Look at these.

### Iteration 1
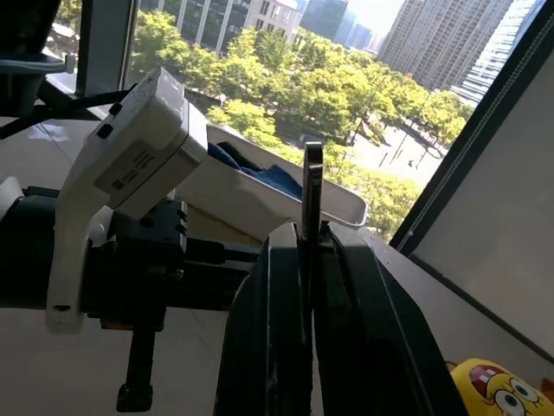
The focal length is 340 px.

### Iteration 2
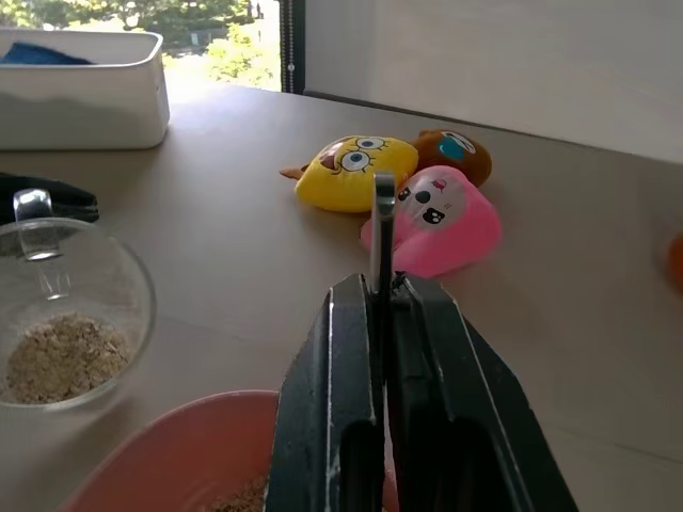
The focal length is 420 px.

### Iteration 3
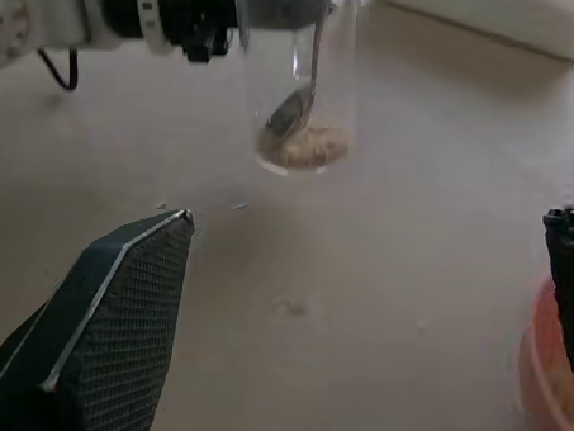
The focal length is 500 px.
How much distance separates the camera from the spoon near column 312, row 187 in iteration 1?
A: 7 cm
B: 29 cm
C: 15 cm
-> A: 7 cm
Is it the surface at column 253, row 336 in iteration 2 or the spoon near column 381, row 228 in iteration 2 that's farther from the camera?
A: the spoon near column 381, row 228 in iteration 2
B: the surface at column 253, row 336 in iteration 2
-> B: the surface at column 253, row 336 in iteration 2
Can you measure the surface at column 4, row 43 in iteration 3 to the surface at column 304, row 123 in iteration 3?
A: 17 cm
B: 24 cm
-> A: 17 cm
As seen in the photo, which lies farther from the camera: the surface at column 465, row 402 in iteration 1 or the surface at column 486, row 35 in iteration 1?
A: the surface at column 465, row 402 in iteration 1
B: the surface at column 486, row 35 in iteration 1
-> B: the surface at column 486, row 35 in iteration 1
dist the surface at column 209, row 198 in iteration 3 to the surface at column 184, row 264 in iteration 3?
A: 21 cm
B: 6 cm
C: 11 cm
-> A: 21 cm
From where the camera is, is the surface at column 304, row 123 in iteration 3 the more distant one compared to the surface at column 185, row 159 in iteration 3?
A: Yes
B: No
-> B: No
